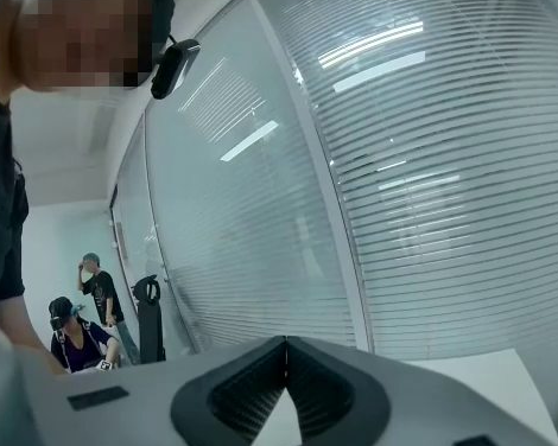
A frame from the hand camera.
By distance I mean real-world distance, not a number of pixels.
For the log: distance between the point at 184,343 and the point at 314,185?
They're about 50.0 in apart.
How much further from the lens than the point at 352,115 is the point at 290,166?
3.9 in more distance.
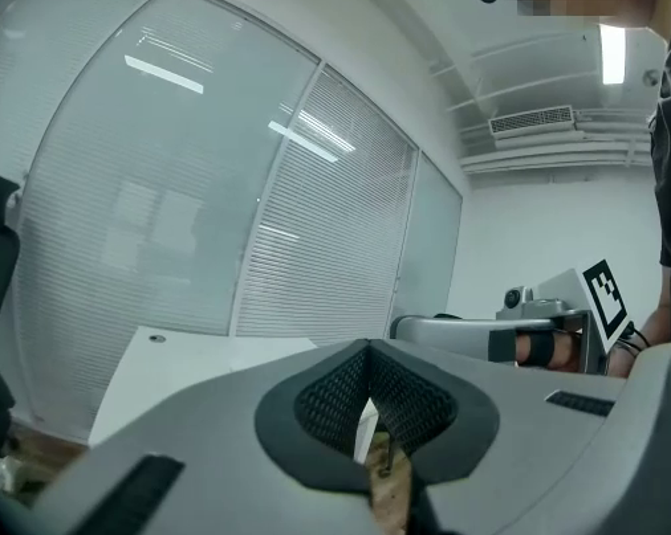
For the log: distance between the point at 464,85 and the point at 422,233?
They're about 71.4 in apart.
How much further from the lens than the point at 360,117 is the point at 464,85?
12.0 in more distance.
